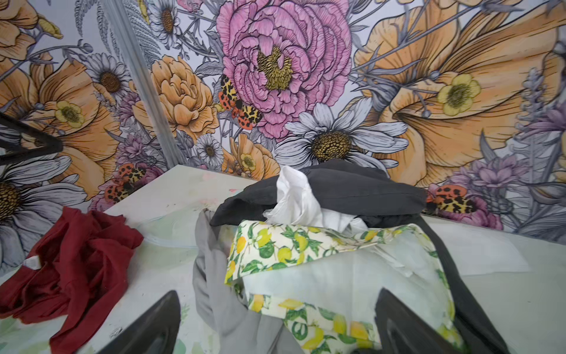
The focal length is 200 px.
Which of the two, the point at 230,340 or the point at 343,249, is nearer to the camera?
the point at 343,249

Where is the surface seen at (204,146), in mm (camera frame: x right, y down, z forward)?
(-277, -141, 743)

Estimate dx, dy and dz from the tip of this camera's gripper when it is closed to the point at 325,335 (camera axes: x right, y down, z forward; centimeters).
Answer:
(5.6, 10.9, 13.1)

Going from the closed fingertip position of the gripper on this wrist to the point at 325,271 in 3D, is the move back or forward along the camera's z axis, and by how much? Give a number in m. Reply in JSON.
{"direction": "forward", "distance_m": 0.148}

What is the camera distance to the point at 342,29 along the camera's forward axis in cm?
38.9

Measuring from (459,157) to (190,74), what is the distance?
0.72 meters

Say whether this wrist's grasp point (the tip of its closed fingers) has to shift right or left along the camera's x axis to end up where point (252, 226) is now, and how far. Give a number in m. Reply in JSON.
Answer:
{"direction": "left", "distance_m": 0.034}

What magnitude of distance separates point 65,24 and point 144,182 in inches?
17.52

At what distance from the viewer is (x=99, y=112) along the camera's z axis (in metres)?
0.59

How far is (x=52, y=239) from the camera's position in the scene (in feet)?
1.29

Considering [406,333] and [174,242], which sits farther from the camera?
[174,242]

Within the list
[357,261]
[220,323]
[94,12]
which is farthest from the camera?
[94,12]

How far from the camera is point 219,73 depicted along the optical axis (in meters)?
0.56

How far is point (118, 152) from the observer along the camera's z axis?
65.4cm

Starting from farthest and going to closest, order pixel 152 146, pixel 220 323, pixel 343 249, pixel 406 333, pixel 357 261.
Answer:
pixel 152 146
pixel 220 323
pixel 357 261
pixel 343 249
pixel 406 333

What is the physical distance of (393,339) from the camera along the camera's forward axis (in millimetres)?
77

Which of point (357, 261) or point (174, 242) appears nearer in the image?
point (357, 261)

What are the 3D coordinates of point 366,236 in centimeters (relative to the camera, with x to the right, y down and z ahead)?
(12.9, 6.7, 28.8)

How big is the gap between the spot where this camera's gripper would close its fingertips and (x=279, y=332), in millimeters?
188

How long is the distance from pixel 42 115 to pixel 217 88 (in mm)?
433

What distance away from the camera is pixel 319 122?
0.50 metres

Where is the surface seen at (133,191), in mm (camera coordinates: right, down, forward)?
(-524, 13, 719)

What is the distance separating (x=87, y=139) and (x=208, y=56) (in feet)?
1.38

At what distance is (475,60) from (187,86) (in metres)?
0.70

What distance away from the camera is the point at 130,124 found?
2.199ft

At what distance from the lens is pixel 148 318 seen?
6.9 centimetres

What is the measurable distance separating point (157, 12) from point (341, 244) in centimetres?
72.1
